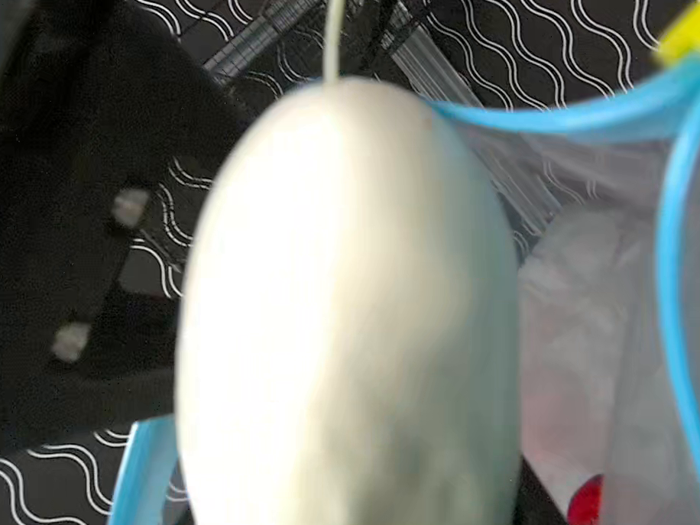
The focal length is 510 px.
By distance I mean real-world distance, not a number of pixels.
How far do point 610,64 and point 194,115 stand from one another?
503 millimetres

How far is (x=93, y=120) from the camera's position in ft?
0.23

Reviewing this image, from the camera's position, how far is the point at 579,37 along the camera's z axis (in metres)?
0.47

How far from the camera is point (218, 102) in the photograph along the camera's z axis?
0.257 feet

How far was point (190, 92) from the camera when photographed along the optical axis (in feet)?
0.25

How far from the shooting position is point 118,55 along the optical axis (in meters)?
0.07

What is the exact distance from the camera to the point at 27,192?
69 millimetres

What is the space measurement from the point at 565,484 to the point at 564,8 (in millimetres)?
382

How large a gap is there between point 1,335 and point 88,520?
516 millimetres

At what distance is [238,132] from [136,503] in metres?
0.06

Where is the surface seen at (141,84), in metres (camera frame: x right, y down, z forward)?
(-0.029, -0.024, 0.071)

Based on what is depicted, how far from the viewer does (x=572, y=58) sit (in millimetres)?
489

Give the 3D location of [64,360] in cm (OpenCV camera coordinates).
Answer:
(-4.3, 1.3, 8.2)

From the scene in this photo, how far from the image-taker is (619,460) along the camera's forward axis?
358mm

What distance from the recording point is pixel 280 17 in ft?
1.75

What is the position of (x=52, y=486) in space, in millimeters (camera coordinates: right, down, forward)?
(-262, 180, 498)
